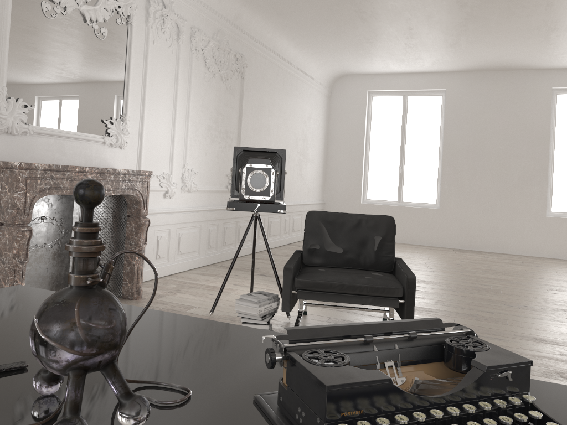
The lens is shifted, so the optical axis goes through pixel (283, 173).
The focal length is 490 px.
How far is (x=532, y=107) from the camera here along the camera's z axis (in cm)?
1006

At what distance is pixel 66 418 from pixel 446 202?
1076 cm

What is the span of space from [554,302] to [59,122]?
18.5ft

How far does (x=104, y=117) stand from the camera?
4811mm

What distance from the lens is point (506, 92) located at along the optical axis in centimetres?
1025

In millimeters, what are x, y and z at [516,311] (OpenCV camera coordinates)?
(2426, 1443, 5099)

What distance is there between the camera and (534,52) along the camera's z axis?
889 cm

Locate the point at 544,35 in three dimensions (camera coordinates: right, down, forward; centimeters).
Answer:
(422, -223, 791)

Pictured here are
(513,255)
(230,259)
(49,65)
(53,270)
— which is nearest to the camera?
(49,65)

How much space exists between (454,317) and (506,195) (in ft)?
20.6

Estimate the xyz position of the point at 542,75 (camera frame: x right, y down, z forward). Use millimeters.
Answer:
(5307, -2002, 10013)

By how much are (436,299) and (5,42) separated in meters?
4.84

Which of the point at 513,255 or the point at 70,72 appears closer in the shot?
the point at 70,72

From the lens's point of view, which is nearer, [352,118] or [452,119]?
[452,119]

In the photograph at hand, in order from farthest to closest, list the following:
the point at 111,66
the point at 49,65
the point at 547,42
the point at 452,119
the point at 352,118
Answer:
the point at 352,118 > the point at 452,119 > the point at 547,42 > the point at 111,66 > the point at 49,65

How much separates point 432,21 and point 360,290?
5.40 metres

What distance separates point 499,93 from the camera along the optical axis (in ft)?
33.8

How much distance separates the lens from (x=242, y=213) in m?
7.63

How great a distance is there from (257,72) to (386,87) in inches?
168

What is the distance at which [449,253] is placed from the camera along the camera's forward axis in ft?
31.7

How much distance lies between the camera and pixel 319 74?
10.7 metres

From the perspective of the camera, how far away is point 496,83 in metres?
10.3

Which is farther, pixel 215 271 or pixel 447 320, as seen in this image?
pixel 215 271
